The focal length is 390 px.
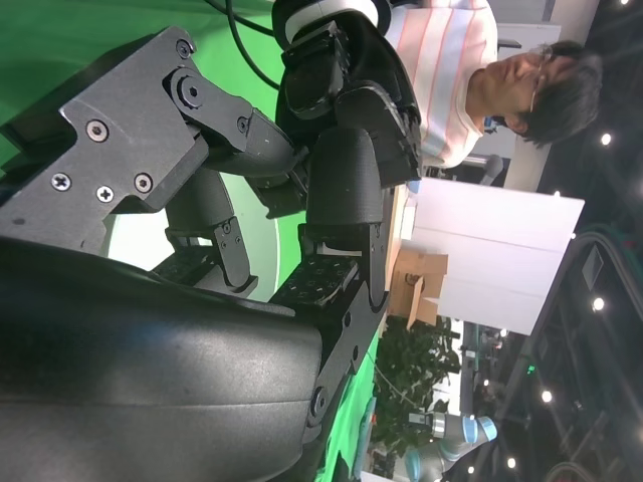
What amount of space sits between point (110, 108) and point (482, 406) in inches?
221.10

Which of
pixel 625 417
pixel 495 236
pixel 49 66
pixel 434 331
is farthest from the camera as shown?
pixel 434 331

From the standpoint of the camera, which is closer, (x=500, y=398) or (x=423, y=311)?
(x=423, y=311)

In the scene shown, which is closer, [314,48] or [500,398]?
[314,48]

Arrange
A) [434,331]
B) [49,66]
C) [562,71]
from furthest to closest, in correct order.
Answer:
[434,331], [562,71], [49,66]

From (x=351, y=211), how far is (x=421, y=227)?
2380mm

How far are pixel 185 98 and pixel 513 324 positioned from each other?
2841mm

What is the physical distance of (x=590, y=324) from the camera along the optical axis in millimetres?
3755

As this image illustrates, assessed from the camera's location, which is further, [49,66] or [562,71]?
[562,71]

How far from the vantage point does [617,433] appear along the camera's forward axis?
305.8 centimetres

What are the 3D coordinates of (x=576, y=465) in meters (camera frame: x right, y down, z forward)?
(2.240, 2.025, 3.466)

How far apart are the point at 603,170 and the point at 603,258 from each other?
3.123 ft

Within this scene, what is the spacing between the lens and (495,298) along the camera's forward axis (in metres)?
2.516

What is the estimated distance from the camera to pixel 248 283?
184 millimetres

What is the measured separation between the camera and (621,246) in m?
3.403

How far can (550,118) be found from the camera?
96.4cm

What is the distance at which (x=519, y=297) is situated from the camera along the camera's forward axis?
2458 mm

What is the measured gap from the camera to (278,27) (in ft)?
0.932

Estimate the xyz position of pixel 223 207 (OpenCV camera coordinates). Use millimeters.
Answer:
(-44, -14, 167)

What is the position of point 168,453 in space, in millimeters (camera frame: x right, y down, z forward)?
(-29, 39, 71)

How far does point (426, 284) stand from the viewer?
237.6 centimetres

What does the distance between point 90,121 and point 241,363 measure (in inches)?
2.44

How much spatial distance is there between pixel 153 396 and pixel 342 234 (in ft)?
0.295
